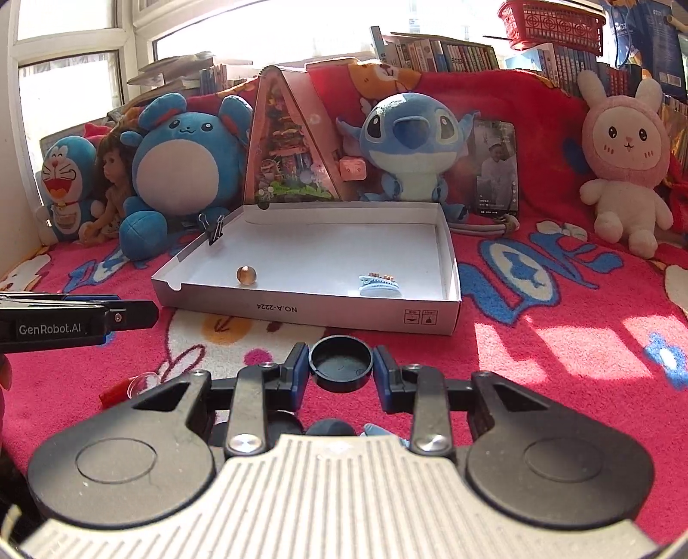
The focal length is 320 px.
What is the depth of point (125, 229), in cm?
38.9
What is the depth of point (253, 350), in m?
0.25
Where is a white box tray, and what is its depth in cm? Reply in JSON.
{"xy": [309, 253], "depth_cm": 38.8}
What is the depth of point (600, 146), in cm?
34.2
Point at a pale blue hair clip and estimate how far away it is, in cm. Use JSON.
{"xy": [371, 282], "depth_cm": 30.7}
